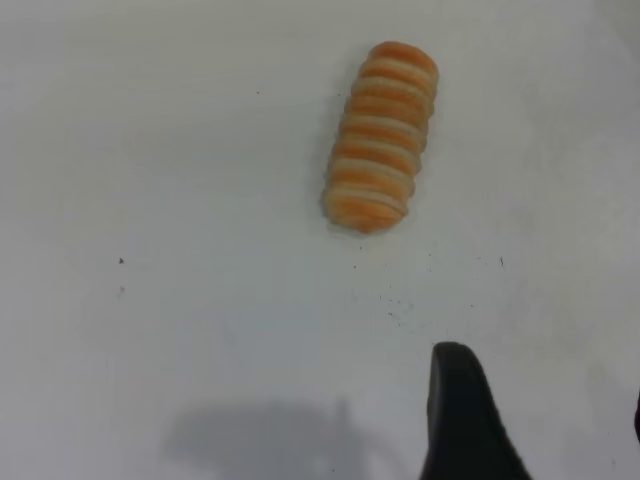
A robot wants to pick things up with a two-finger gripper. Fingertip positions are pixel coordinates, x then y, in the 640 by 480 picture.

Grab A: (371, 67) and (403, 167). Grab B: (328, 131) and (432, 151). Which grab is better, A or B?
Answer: B

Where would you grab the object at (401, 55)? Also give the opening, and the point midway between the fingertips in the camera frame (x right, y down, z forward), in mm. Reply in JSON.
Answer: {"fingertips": [[323, 127], [436, 158]], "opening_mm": 87, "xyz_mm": [40, -78, 458]}

